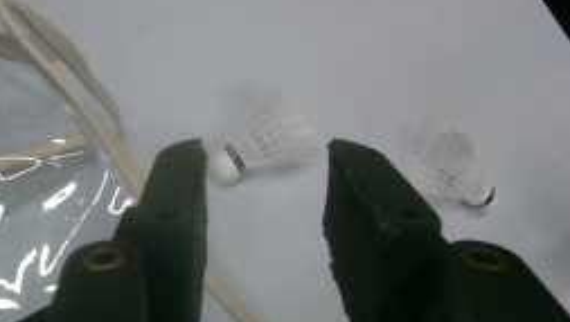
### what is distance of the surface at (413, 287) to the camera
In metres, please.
0.078 m

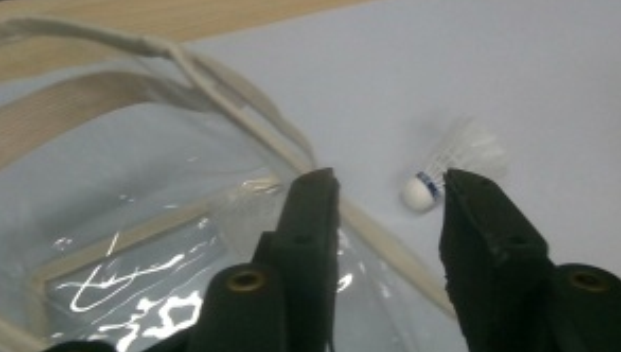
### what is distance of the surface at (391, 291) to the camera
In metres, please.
0.337 m

